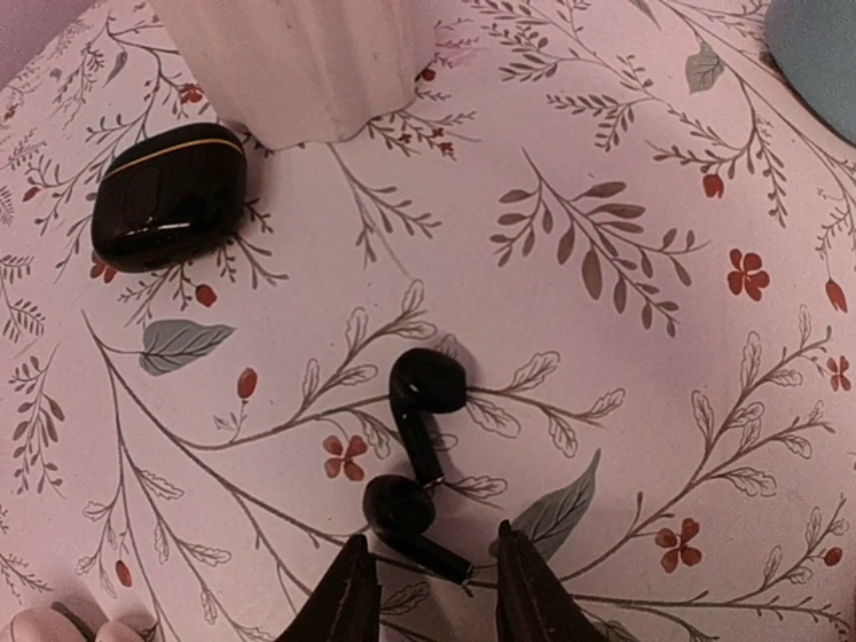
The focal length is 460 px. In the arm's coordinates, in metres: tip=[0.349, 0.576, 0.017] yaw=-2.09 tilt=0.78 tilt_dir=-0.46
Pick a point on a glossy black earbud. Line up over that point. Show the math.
Glossy black earbud: pixel (425, 380)
Spot straight below the gripper: (435, 551)
Gap right in the image ≈ -0.001 m
Gap up in the image ≈ 0.038 m
Image right, in the arm's axes = (cos(yaw), sin(yaw)) = (cos(-2.09), sin(-2.09)) = (-0.496, -0.868)
Image up, in the arm's axes = (-sin(yaw), cos(yaw)) = (0.868, -0.496)
Move = gap right × image right + gap up × image up = -0.001 × (-0.496, -0.868) + 0.038 × (0.868, -0.496) = (0.033, -0.018) m
Target = tip + move = (0.349, 0.576) + (0.033, -0.018) = (0.382, 0.558) m
Length of the move = √(0.033² + (-0.018)²) = 0.038 m
Lined up to begin with (within 0.02 m)? 0.038 ≥ 0.02, so no
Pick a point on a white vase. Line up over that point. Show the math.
White vase: pixel (298, 70)
Spot straight below the gripper: (435, 551)
Gap right in the image ≈ -0.032 m
Gap up in the image ≈ 0.116 m
Image right, in the arm's axes = (cos(yaw), sin(yaw)) = (cos(-2.09), sin(-2.09)) = (-0.496, -0.868)
Image up, in the arm's axes = (-sin(yaw), cos(yaw)) = (0.868, -0.496)
Move = gap right × image right + gap up × image up = -0.032 × (-0.496, -0.868) + 0.116 × (0.868, -0.496) = (0.117, -0.030) m
Target = tip + move = (0.349, 0.576) + (0.117, -0.030) = (0.466, 0.546) m
Length of the move = √(0.117² + (-0.030)²) = 0.121 m
Lined up to begin with (within 0.02 m)? 0.121 ≥ 0.02, so no
